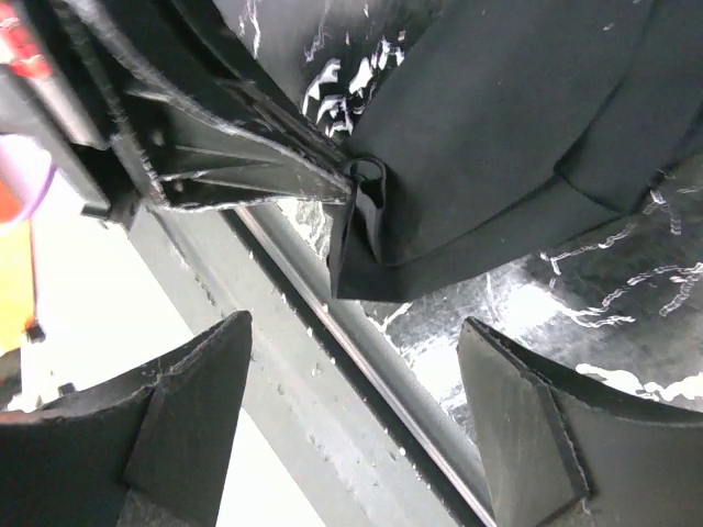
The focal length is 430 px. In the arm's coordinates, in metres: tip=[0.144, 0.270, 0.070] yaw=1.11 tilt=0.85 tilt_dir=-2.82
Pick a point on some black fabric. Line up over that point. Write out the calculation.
Black fabric: at (523, 129)
Where the gripper would land: (434, 279)
Gap right in the image ≈ 0.034 m
Gap up in the image ≈ 0.065 m
Image right, in the arm's axes = (cos(yaw), sin(yaw)) = (cos(1.11), sin(1.11)) = (0.445, 0.896)
Image up, in the arm's axes = (-sin(yaw), cos(yaw)) = (-0.896, 0.445)
Move = gap right × image right + gap up × image up = 0.034 × (0.445, 0.896) + 0.065 × (-0.896, 0.445) = (-0.043, 0.059) m
Target = tip + move = (0.144, 0.270) + (-0.043, 0.059) = (0.101, 0.329) m
Distance to move = √((-0.043)² + 0.059²) = 0.073 m
Lined up before the move (within 0.02 m)? 0.073 ≥ 0.02, so no
